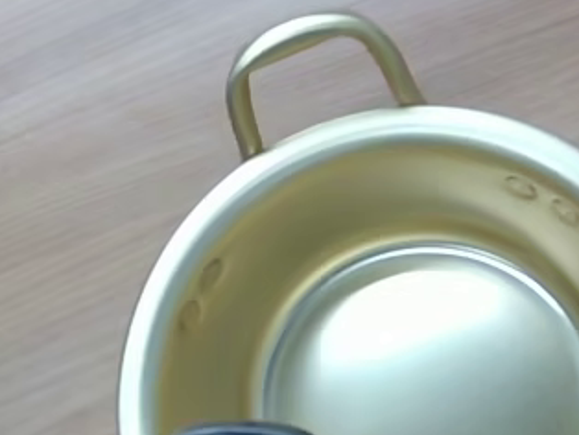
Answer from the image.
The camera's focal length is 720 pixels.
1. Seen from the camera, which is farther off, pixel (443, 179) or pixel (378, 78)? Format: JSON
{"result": "pixel (378, 78)"}
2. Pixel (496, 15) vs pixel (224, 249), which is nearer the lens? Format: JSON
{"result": "pixel (224, 249)"}
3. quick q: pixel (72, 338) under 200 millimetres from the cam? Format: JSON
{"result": false}
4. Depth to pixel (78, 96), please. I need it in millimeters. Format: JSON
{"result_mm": 344}
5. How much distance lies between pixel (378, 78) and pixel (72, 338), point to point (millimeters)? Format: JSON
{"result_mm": 168}
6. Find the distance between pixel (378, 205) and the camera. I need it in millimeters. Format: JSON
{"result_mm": 243}
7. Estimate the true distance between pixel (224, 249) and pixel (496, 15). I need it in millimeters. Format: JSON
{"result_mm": 155}
